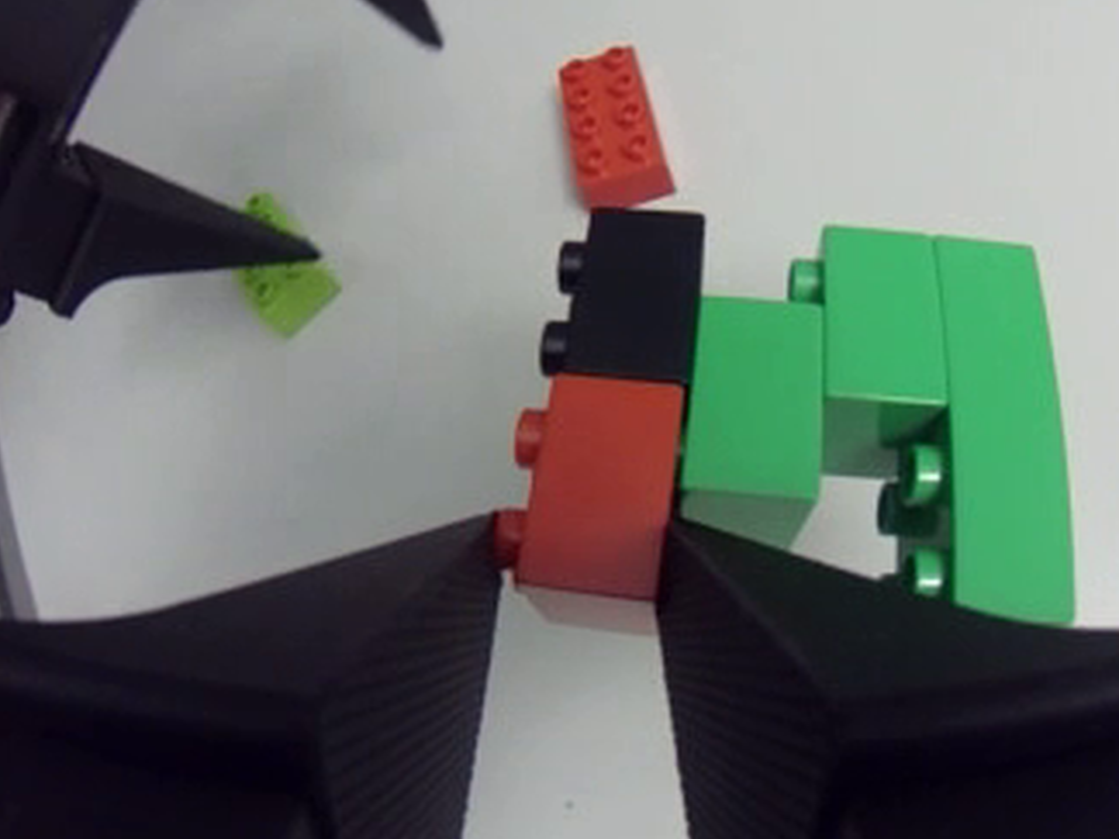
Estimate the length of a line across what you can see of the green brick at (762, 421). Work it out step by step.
True size ≈ 1.8 cm
Edges: (690, 414), (820, 427)
Size in pixels = √((820 − 690)² + (427 − 414)²) = 131 px
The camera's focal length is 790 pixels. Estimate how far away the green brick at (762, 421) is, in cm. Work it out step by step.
Distance = focal length × true size / size in pixels = 790 × 1.8 / 131 = 10.9 cm
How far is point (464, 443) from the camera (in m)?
0.26
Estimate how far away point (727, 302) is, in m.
0.12
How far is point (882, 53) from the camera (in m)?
0.28
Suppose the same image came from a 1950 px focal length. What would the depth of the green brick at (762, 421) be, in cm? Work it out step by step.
Distance = focal length × true size / size in pixels = 1950 × 1.8 / 131 = 26.8 cm
